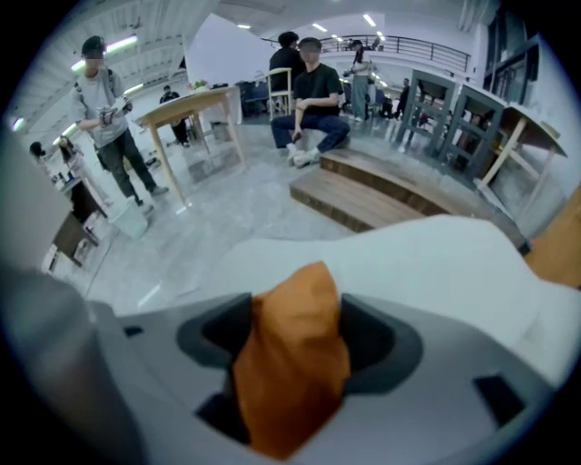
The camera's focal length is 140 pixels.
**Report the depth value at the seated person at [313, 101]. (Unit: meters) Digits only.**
0.924

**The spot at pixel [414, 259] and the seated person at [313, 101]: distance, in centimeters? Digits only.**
140.4

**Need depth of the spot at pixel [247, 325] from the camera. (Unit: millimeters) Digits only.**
85

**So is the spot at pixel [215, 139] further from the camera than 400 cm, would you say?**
no

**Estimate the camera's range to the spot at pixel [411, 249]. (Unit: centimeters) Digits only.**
8.8

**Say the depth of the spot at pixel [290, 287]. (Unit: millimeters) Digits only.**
98

